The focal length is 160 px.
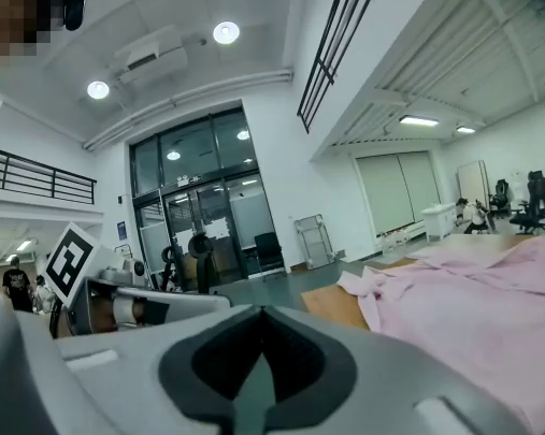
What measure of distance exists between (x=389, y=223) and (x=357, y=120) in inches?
110.91

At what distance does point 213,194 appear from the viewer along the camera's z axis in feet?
12.30

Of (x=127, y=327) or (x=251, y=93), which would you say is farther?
(x=251, y=93)

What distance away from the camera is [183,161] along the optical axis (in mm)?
3704

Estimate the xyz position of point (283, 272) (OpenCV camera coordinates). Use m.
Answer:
(0.252, 1.248, 3.562)

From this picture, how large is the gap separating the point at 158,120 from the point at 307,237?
15.703 ft

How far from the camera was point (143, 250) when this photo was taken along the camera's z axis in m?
3.40

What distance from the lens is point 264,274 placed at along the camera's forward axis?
3.58 m

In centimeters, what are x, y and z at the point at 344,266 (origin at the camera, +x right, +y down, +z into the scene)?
(144.1, 97.0, 300.3)

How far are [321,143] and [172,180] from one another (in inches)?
140.34

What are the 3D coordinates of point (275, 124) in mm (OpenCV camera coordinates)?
(96, -2300, 3698)

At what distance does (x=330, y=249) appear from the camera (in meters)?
3.41

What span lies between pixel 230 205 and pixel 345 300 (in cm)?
357.2

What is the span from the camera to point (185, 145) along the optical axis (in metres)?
3.73

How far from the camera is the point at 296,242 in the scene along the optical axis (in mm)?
3534

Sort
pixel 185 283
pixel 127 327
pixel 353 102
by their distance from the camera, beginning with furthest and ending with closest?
pixel 185 283, pixel 353 102, pixel 127 327

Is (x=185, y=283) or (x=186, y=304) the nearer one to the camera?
(x=186, y=304)

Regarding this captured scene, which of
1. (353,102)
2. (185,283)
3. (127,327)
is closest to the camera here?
(127,327)

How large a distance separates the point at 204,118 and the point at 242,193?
237.7 centimetres

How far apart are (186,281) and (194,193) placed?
7.237 ft

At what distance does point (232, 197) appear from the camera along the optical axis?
12.535ft

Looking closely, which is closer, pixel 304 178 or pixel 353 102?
pixel 353 102

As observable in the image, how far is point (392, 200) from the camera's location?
3.97 metres
